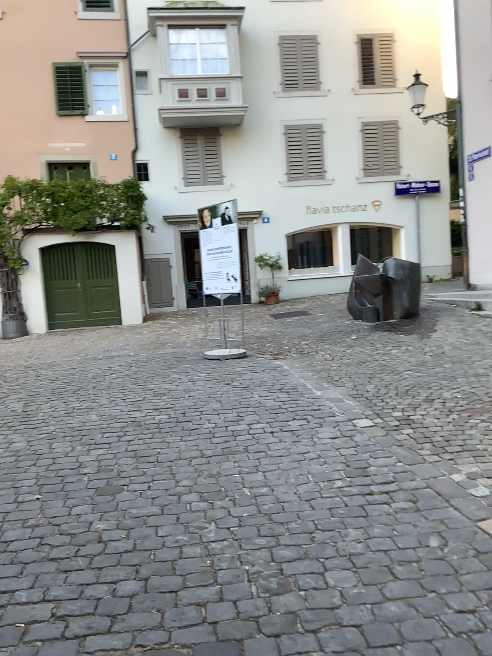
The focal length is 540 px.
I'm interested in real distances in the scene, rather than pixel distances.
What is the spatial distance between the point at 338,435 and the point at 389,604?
81.3 inches

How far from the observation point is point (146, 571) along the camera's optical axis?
244cm

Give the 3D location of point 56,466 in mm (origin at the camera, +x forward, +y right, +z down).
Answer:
(3814, -1322, 1021)

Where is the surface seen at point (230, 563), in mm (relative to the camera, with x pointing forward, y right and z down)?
(2457, -64, 1098)

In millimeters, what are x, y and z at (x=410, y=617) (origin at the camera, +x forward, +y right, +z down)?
(2043, 620, 1115)

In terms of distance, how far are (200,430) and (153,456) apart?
0.62 metres

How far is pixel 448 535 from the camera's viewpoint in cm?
262

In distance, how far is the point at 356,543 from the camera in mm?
2588

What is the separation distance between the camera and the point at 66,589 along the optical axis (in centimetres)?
233

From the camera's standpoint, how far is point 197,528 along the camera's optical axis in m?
2.81

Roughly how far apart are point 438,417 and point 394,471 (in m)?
1.14

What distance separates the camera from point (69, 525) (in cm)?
293

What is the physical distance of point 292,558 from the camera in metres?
2.48

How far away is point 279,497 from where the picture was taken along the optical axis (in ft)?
10.3

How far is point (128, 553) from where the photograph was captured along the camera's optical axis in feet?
8.52

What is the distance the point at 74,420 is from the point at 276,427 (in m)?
1.85
